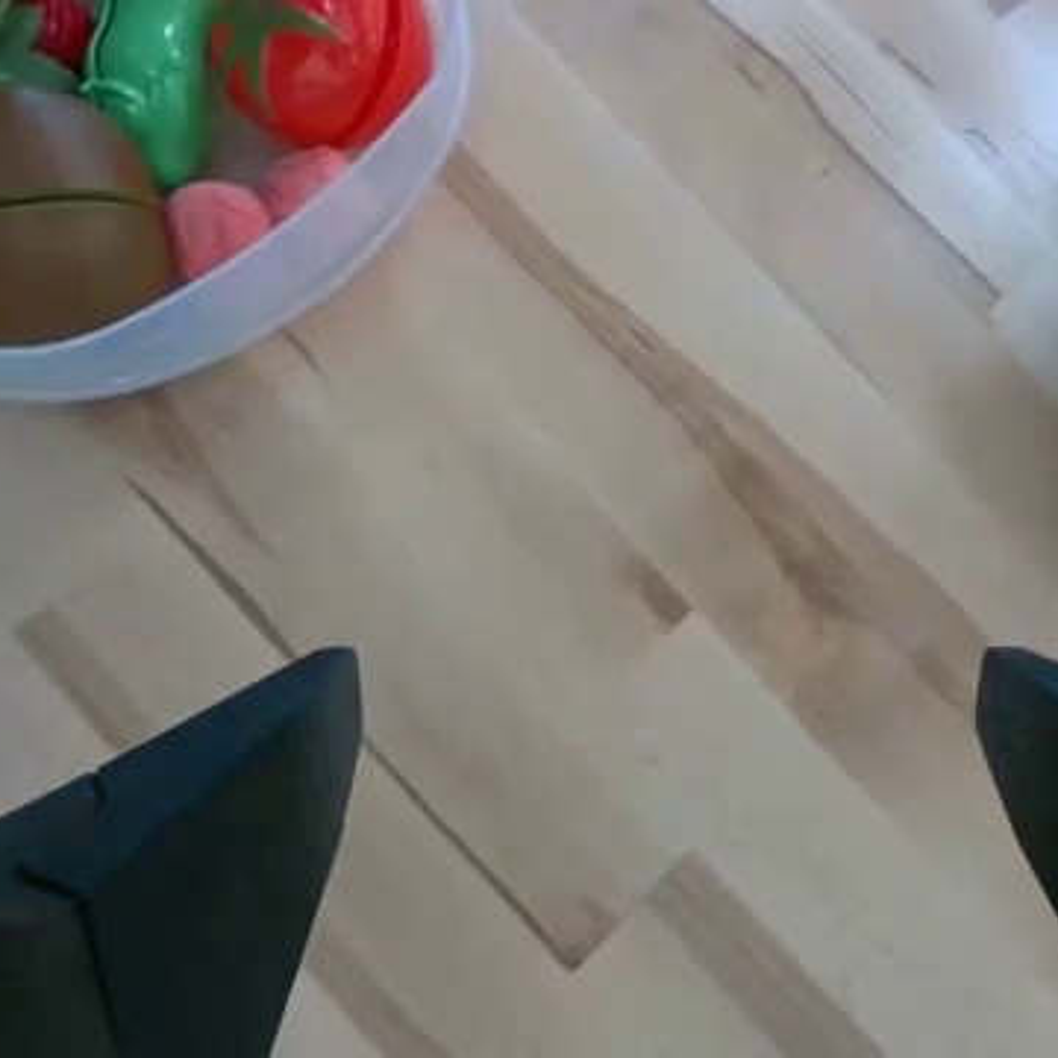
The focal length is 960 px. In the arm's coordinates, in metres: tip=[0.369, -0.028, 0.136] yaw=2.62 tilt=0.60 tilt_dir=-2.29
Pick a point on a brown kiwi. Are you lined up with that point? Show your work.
Brown kiwi: pixel (42, 216)
Where the gripper would land if lowered vertically: (576, 726)
Gap right in the picture ≈ -0.125 m
Gap up in the picture ≈ 0.109 m
Picture right, in the arm's axes = (cos(yaw), sin(yaw)) = (cos(2.62), sin(2.62)) = (-0.867, 0.498)
Picture up, in the arm's axes = (-sin(yaw), cos(yaw)) = (-0.498, -0.867)
Move = gap right · picture right + gap up · picture up = -0.125 · (-0.867, 0.498) + 0.109 · (-0.498, -0.867) = (0.054, -0.157) m
Target = tip + move = (0.369, -0.028) + (0.054, -0.157) = (0.423, -0.185) m
Length of the move = √(0.054² + (-0.157)²) = 0.166 m
Lined up (within 0.02 m)? 0.166 ≥ 0.02, so no
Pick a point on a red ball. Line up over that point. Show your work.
Red ball: pixel (333, 60)
Where the gripper would land if lowered vertically: (576, 726)
Gap right in the picture ≈ -0.065 m
Gap up in the picture ≈ 0.155 m
Picture right, in the arm's axes = (cos(yaw), sin(yaw)) = (cos(2.62), sin(2.62)) = (-0.867, 0.498)
Picture up, in the arm's axes = (-sin(yaw), cos(yaw)) = (-0.498, -0.867)
Move = gap right · picture right + gap up · picture up = -0.065 · (-0.867, 0.498) + 0.155 · (-0.498, -0.867) = (-0.021, -0.167) m
Target = tip + move = (0.369, -0.028) + (-0.021, -0.167) = (0.348, -0.195) m
Length of the move = √((-0.021)² + (-0.167)²) = 0.168 m
Lined up before moving (within 0.02 m)? 0.168 ≥ 0.02, so no
